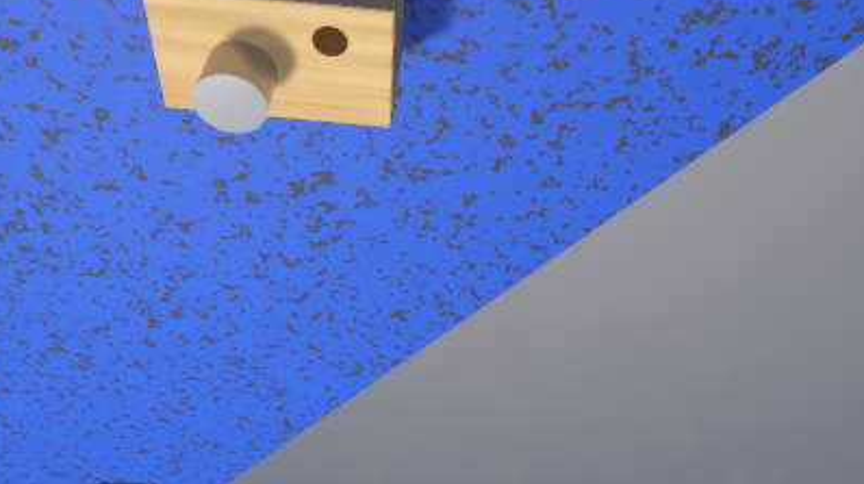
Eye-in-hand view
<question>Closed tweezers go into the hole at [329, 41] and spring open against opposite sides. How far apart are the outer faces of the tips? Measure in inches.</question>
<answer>roughly 0.4 inches</answer>
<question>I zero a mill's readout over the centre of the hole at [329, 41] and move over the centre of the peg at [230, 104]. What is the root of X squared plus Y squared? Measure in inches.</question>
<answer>roughly 1.1 inches</answer>
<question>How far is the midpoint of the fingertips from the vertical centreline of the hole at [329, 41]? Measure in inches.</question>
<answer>roughly 1.7 inches</answer>
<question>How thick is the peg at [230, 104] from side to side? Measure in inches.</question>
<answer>roughly 0.8 inches</answer>
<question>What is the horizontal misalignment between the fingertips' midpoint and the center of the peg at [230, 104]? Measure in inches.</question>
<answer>roughly 2.8 inches</answer>
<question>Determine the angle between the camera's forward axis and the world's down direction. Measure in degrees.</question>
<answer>roughly 48 degrees</answer>
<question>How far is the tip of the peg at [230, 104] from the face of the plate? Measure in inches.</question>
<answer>roughly 0.6 inches</answer>
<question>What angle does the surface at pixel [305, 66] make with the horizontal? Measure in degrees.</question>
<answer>roughly 0 degrees</answer>
